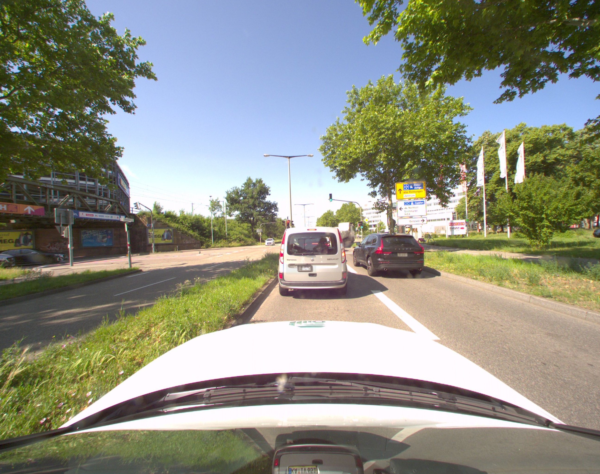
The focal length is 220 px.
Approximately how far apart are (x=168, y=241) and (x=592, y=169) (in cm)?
5141

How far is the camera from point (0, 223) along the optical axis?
28.6m

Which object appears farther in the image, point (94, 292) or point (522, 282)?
point (94, 292)

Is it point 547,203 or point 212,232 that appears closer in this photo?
point 547,203

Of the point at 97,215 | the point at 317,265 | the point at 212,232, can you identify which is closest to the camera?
the point at 317,265

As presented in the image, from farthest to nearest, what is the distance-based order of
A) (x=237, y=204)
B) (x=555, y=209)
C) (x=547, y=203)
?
(x=237, y=204)
(x=547, y=203)
(x=555, y=209)

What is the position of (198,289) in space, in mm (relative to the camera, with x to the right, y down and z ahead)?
(-2499, 1250, 5318)

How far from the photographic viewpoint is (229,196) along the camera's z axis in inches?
2742

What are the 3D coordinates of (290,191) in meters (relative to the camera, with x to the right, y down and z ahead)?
(-1.43, -4.70, 24.13)

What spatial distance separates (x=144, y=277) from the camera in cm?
1104

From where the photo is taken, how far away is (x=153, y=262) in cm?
2055

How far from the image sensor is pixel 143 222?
38212 millimetres

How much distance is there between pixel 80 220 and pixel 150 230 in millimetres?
9413

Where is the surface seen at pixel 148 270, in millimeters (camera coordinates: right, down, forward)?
(-9898, 2178, 14277)

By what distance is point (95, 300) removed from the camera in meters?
6.55

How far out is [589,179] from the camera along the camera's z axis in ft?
53.6

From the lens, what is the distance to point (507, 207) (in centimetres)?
1526

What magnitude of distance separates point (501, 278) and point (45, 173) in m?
20.3

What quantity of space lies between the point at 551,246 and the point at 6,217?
172 ft

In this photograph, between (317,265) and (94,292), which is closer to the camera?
(317,265)

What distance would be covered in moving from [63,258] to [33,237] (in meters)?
15.7

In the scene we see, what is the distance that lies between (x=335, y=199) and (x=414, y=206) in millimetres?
10155

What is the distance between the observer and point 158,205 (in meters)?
42.7
